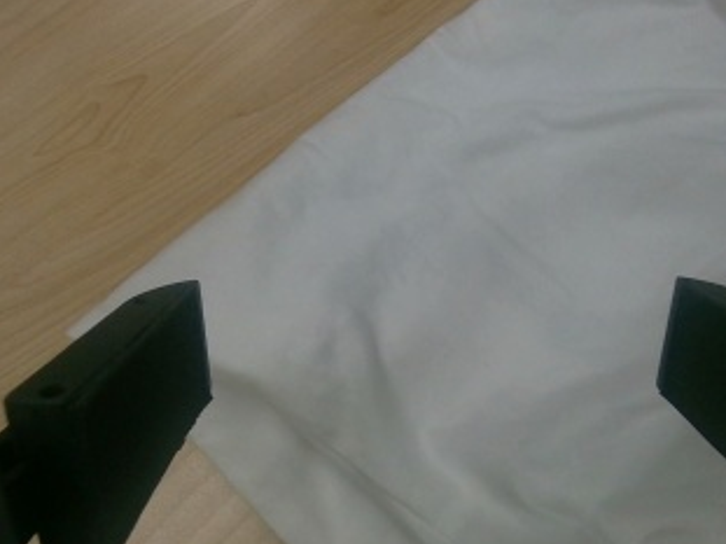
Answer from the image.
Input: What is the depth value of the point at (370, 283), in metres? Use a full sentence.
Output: Looking through the camera, the point at (370, 283) is about 0.204 m away.
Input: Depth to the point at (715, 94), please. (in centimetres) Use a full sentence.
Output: Looking through the camera, the point at (715, 94) is about 23.5 cm away.
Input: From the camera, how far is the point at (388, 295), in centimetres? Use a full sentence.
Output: The camera sees the point at (388, 295) at a depth of 20.3 cm.
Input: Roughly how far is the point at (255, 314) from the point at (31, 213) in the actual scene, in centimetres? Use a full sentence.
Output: The straight-line distance between the point at (255, 314) and the point at (31, 213) is 10.9 cm.
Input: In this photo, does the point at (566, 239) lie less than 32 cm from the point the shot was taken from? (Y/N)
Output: Y.
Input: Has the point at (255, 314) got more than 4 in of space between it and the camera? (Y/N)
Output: Y.
